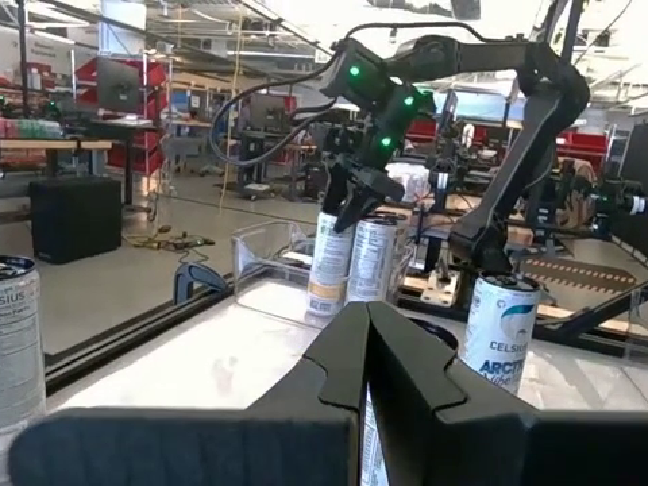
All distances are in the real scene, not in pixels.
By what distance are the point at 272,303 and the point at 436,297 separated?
280 millimetres

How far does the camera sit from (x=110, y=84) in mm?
4239

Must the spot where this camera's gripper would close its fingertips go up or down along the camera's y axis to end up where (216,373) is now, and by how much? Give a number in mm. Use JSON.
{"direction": "down", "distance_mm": 126}

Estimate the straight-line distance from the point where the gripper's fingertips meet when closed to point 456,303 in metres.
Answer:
0.65

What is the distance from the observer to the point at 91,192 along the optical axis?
11.844 feet

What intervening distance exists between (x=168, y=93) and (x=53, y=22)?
115.4 cm

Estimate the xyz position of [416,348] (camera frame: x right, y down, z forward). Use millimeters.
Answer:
(16, 19, 77)

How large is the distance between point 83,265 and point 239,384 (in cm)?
350.1

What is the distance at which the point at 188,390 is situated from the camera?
45.0 cm

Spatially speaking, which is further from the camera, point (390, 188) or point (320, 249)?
point (320, 249)

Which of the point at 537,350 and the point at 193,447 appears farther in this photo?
the point at 537,350

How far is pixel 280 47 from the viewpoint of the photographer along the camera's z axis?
4821 mm

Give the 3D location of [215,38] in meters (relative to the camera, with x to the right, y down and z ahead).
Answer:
(-1.182, -2.230, 4.784)

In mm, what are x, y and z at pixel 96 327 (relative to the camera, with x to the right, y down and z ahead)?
(-1304, 485, 2515)

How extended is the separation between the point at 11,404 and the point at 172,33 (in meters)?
5.20

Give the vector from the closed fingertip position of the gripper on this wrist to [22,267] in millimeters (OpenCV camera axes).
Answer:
(-223, -2, 198)

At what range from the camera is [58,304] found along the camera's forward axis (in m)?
2.75

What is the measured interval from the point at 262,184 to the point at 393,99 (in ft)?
15.40

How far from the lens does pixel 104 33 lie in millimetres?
4391

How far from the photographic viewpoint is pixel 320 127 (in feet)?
1.84

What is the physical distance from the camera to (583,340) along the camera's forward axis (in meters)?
0.67

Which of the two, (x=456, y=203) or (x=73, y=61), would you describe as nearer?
(x=456, y=203)

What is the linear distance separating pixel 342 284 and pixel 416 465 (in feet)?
1.83

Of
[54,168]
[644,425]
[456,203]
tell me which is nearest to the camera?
[644,425]

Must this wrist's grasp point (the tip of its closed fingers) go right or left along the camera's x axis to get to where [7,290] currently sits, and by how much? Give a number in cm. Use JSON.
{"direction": "left", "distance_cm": 21.7}

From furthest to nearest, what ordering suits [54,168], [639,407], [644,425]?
[54,168] > [639,407] > [644,425]

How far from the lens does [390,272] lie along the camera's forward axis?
23.85 inches
